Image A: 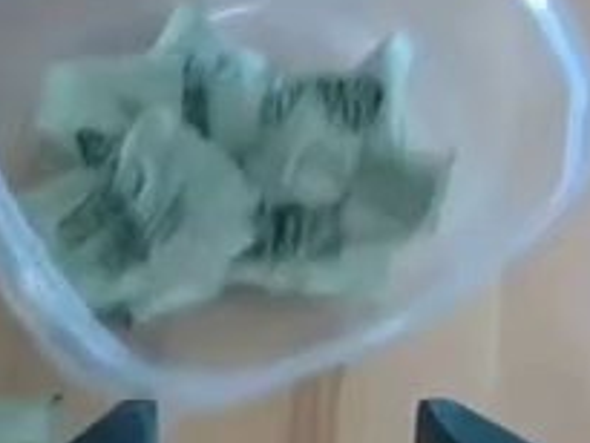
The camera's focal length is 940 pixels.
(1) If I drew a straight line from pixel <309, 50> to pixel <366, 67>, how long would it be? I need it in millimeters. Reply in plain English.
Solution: I get 41 mm.
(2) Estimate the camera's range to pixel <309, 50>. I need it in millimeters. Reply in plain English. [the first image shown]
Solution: Pixel <309, 50> sits about 248 mm away.
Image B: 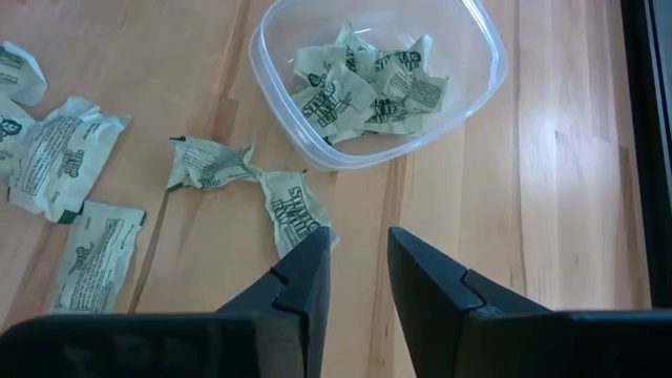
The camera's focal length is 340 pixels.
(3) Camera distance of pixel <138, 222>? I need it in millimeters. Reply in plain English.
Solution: Around 160 mm.
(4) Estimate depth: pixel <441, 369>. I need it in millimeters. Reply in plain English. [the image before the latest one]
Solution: 233 mm.
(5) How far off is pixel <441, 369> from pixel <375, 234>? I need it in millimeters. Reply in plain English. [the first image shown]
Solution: Estimated: 44 mm.
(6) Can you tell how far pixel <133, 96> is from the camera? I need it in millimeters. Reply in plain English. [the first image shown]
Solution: Depth: 196 mm.
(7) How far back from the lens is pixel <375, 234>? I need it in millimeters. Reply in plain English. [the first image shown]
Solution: Roughly 212 mm from the viewpoint.
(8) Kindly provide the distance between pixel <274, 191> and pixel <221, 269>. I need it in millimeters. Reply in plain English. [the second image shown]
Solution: My estimate is 47 mm.
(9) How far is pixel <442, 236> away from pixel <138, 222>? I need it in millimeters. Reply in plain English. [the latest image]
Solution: They're about 171 mm apart.
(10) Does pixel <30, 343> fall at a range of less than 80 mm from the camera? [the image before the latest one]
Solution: no
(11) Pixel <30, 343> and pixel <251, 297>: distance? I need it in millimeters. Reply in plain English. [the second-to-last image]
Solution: ~53 mm
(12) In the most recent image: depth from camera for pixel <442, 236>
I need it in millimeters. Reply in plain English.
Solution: Pixel <442, 236> sits about 216 mm away.
